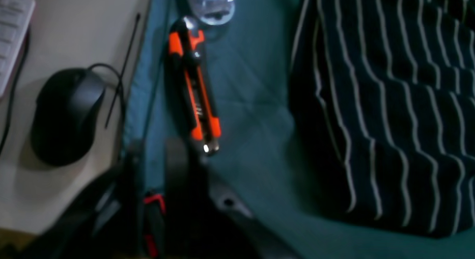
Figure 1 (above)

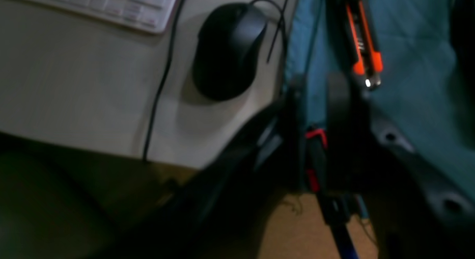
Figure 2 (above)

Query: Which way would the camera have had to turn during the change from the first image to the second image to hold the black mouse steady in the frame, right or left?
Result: right
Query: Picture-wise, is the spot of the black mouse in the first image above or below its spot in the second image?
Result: below
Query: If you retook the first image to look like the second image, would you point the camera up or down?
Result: down
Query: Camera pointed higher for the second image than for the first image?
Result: no
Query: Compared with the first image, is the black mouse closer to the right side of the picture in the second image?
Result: yes
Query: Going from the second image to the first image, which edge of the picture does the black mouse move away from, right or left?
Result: right
